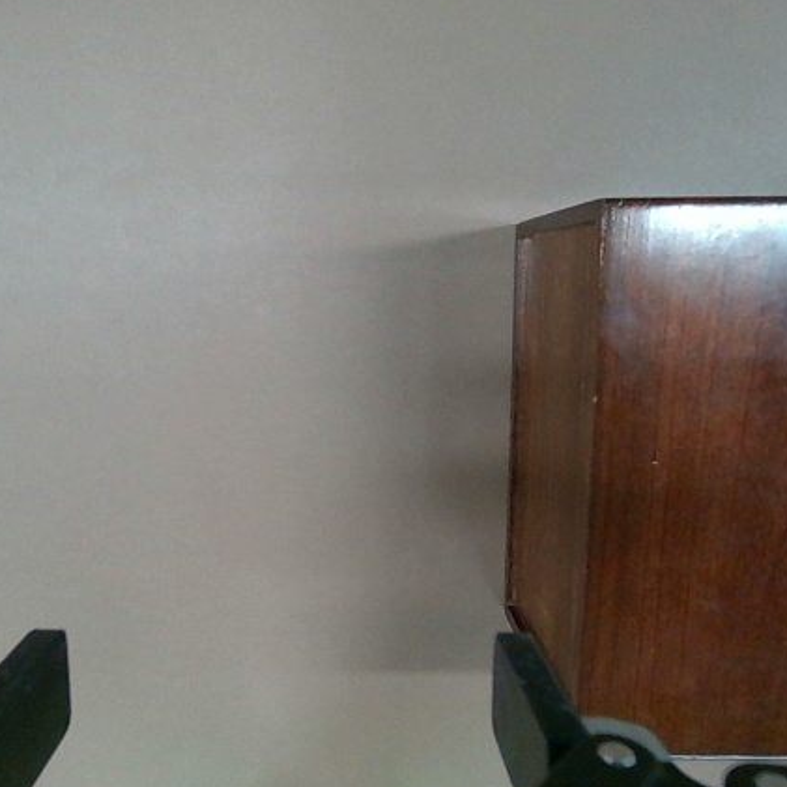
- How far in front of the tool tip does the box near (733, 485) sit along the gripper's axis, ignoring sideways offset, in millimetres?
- Still 260 millimetres.
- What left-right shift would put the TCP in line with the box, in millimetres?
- It's 250 millimetres right.
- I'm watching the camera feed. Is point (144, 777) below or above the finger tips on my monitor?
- In the photo, point (144, 777) is below the finger tips.
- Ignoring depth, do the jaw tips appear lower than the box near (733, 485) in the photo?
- Yes.
